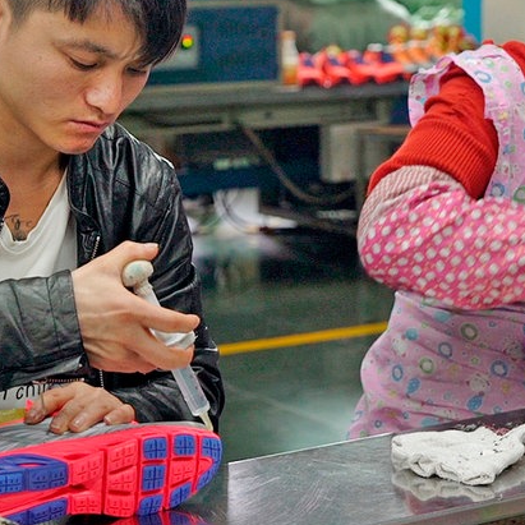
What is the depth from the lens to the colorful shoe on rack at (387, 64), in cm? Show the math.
Opposite edges: (375, 44), (391, 82)
Actual size parallel to the image plane: about 18.1 cm
Apparent size = sqrt((391 - 375)^2 + (82 - 44)^2) = 41 px
Focal length: about 1240 px
Distance = focal length * actual size / apparent size = 1240 * 18.1 / 41 = 547.4 cm
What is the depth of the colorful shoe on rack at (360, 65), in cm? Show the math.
Opposite edges: (356, 50), (356, 85)
Actual size parallel to the image plane: about 15.1 cm
Apparent size = 85 - 50 = 35 px
Distance = focal length * actual size / apparent size = 1240 * 15.1 / 35 = 535.0 cm
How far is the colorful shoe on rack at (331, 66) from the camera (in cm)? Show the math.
Opposite edges: (330, 46), (337, 85)
Actual size parallel to the image plane: about 17.1 cm
Apparent size = sqrt((337 - 330)^2 + (85 - 46)^2) = 40 px
Distance = focal length * actual size / apparent size = 1240 * 17.1 / 40 = 530.1 cm
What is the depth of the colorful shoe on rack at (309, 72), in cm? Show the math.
Opposite edges: (306, 53), (306, 86)
Actual size parallel to the image plane: about 14.2 cm
Apparent size = 86 - 53 = 33 px
Distance = focal length * actual size / apparent size = 1240 * 14.2 / 33 = 533.6 cm
